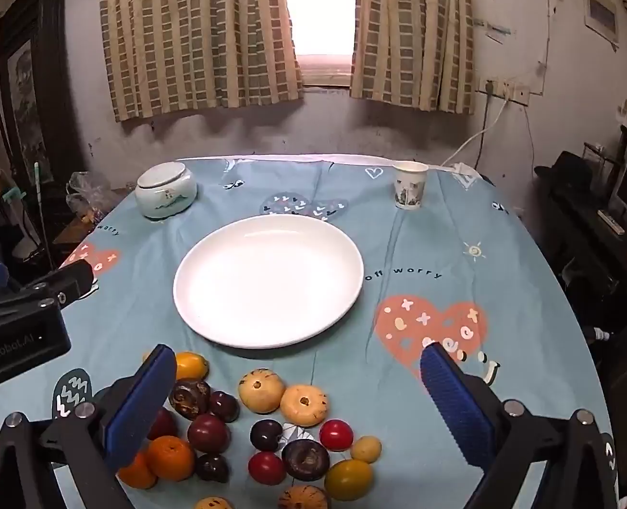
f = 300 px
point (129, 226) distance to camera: 53 centimetres
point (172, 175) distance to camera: 53 centimetres
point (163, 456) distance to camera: 19 centimetres
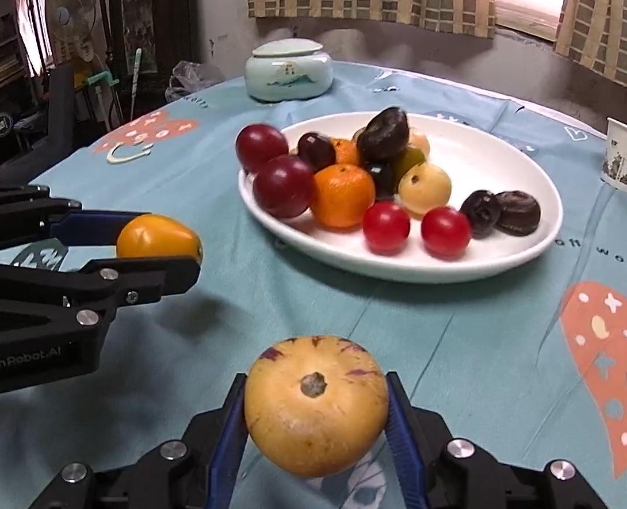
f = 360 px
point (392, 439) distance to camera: 9 centimetres
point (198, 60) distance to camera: 148 centimetres
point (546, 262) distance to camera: 22 centimetres
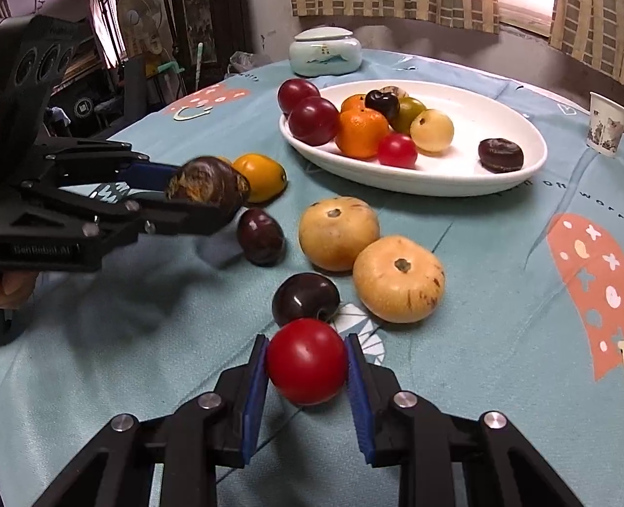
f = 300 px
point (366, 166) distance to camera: 18 centimetres
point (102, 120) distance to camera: 273 centimetres
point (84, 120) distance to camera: 280 centimetres
